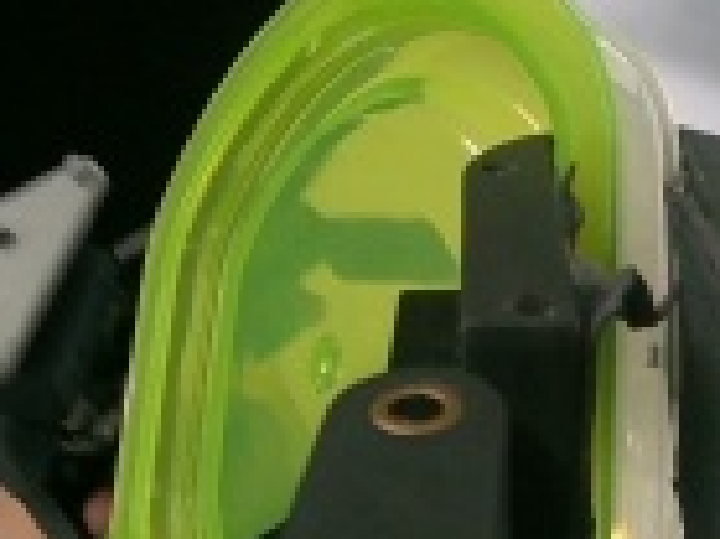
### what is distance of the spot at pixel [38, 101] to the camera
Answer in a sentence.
The picture puts the spot at pixel [38, 101] at a depth of 46.7 inches.

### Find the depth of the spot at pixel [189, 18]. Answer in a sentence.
The camera is separated from the spot at pixel [189, 18] by 47.3 inches.

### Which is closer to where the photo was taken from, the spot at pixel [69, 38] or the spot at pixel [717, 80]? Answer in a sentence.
Between the spot at pixel [69, 38] and the spot at pixel [717, 80], the lens is nearest to the spot at pixel [717, 80].

